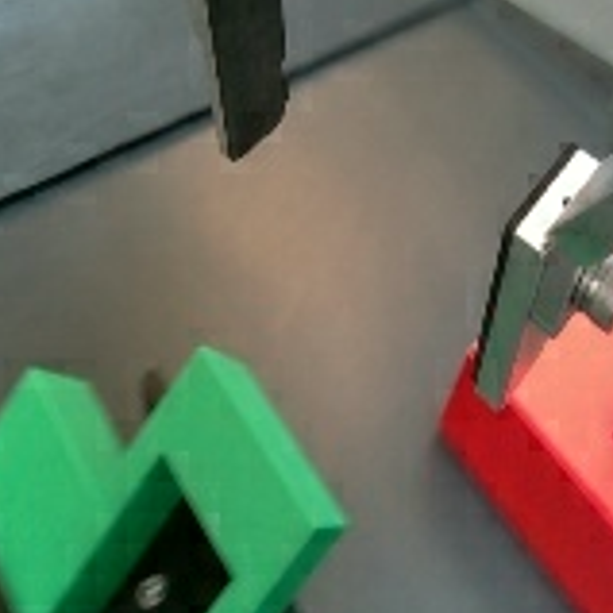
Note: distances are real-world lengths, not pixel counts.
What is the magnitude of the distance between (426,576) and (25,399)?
0.18 meters

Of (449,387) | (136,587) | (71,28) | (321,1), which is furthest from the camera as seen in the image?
(321,1)

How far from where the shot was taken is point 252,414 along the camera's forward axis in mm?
197

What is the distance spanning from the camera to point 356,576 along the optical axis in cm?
26.6

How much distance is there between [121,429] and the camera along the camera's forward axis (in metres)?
0.29

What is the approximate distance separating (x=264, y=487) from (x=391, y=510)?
0.12m

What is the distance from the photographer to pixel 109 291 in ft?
1.07

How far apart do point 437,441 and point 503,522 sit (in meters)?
0.04

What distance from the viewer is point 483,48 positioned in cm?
50.3

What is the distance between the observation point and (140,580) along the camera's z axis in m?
0.24

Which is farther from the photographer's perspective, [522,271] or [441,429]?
[441,429]

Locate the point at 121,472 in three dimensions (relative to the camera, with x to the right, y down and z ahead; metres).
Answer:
(-0.062, 0.042, 0.203)

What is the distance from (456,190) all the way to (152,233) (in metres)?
0.20

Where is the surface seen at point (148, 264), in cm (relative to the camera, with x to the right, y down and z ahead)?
(-8.7, -1.7, 33.8)

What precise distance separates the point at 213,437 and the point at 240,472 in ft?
0.04

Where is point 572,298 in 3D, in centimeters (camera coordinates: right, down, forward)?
(4.9, -0.1, 10.9)

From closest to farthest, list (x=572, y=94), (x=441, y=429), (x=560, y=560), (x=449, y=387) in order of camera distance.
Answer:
(x=560, y=560) < (x=441, y=429) < (x=449, y=387) < (x=572, y=94)

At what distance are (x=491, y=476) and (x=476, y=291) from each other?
0.11 metres

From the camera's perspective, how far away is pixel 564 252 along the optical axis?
104mm

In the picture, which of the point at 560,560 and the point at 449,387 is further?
the point at 449,387

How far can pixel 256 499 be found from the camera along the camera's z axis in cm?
18.3

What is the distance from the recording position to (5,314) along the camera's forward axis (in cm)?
30.9

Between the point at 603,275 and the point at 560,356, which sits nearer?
the point at 603,275
